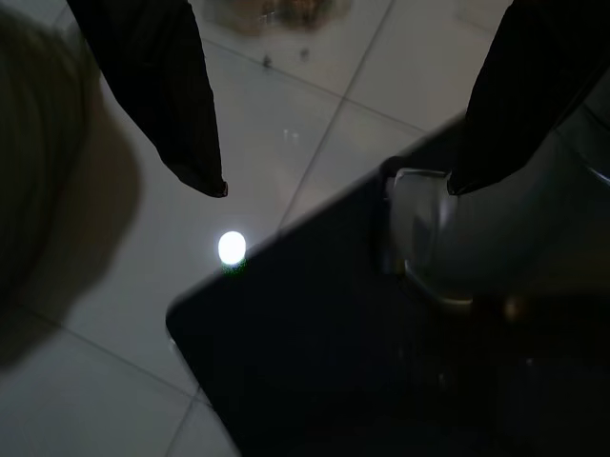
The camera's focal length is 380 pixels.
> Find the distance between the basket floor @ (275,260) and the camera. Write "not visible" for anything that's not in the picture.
not visible
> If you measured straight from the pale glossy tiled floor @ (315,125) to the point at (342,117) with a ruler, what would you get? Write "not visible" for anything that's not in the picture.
53 millimeters
